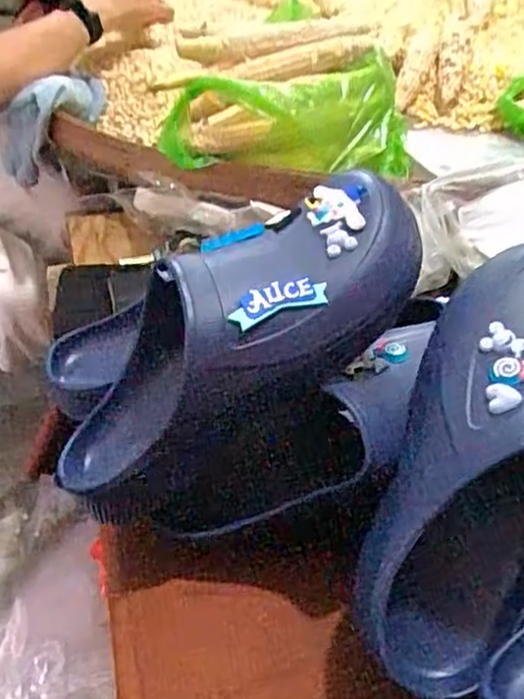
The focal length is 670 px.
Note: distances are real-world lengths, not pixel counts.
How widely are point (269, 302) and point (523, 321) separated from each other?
0.153 metres

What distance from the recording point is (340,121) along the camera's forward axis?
2.370 feet

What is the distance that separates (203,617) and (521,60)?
1032mm

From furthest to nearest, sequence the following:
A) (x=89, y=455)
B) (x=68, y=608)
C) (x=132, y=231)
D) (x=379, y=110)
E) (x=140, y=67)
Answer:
(x=68, y=608) → (x=140, y=67) → (x=132, y=231) → (x=379, y=110) → (x=89, y=455)

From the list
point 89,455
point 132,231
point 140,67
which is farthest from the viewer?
point 140,67

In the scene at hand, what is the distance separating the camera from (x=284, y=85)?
71.8cm

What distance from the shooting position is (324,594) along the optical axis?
476mm

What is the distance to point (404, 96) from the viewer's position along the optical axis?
1.015m

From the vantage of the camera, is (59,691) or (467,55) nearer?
(59,691)

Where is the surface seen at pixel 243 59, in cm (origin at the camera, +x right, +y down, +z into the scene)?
(-2.1, -32.8, 74.6)

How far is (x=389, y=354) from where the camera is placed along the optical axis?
1.580ft

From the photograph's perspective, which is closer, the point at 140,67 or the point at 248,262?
the point at 248,262

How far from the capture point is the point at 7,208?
1.169m

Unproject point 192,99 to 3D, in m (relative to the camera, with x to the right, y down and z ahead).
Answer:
(-0.073, -0.264, 0.696)

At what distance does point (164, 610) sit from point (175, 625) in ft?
0.042

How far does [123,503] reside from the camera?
0.448 meters

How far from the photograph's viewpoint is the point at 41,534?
128.1 centimetres

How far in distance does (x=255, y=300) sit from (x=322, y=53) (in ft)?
1.498

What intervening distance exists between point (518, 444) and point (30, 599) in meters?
1.015

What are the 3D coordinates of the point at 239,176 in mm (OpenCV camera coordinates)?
(-25, -194, 741)

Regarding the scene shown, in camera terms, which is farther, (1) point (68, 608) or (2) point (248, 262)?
(1) point (68, 608)

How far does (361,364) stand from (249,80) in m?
0.392

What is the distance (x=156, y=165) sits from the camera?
737mm
